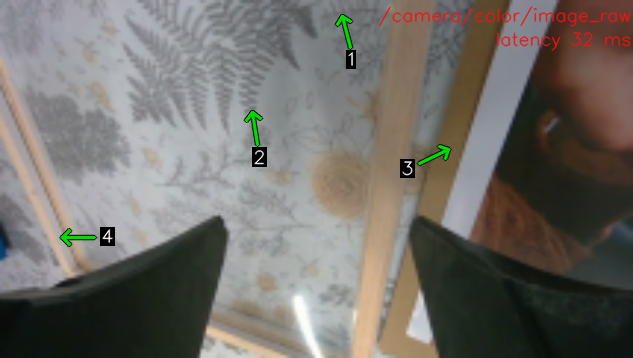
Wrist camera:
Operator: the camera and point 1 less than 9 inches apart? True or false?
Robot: true
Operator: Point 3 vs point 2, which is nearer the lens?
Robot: point 3
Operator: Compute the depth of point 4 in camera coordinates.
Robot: approximately 12.7 inches
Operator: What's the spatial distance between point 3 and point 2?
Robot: approximately 4.5 inches
